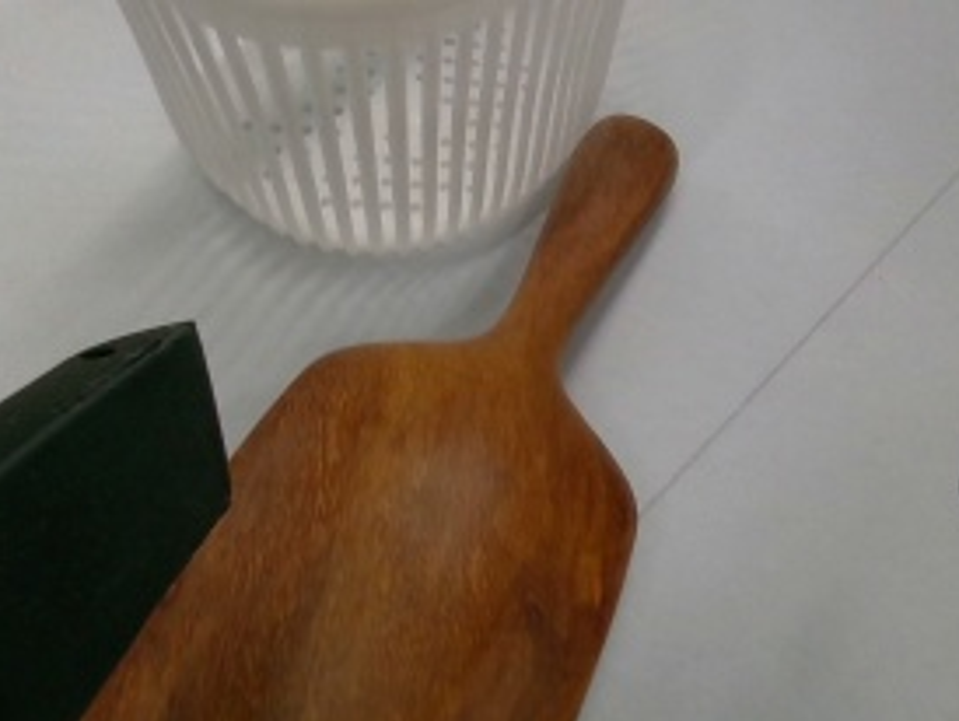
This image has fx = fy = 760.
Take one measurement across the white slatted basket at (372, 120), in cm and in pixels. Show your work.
Real span ≈ 10.5 cm
Edges: (176, 127), (586, 127)
Span in pixels = 586 - 176 = 410 px
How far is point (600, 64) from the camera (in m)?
0.20
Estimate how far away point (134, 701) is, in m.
0.12
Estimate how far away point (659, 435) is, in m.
0.21
